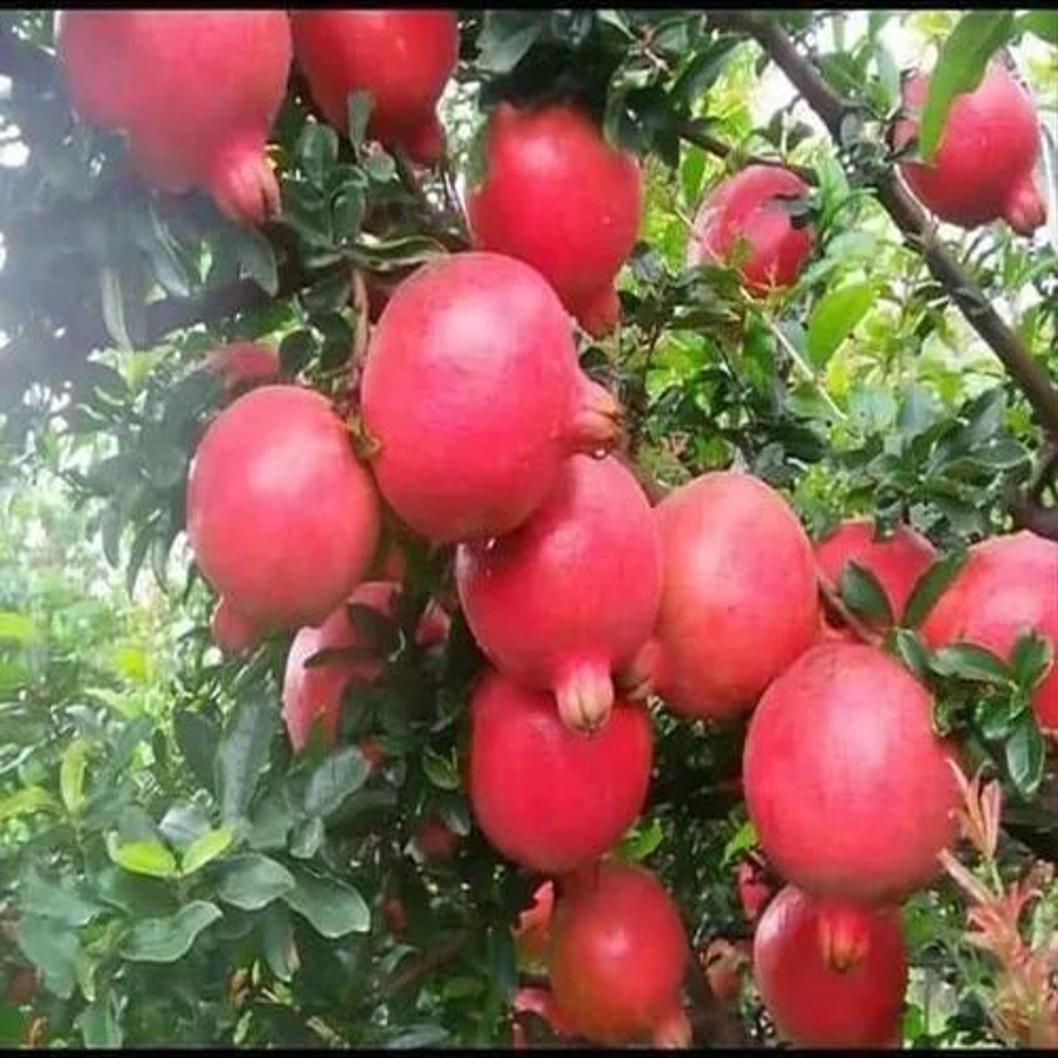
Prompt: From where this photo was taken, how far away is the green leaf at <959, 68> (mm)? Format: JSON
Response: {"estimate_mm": 884}

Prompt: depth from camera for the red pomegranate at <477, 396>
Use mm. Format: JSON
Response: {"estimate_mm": 935}

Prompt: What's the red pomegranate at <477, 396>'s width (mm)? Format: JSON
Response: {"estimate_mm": 87}

